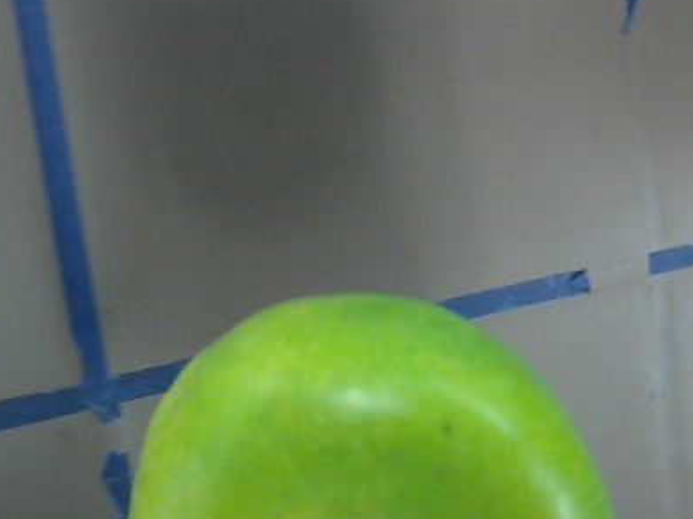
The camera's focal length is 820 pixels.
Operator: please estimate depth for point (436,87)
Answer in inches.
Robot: 12.8 in from the camera.
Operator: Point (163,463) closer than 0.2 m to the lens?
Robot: Yes.
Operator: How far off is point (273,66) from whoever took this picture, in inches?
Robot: Estimated at 11.8 in.
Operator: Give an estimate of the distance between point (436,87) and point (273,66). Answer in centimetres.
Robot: Straight line: 6.6 cm.
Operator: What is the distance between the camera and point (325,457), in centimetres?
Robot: Close to 11.8 cm.
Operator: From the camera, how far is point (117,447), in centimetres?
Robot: Point (117,447) sits about 28.2 cm away.
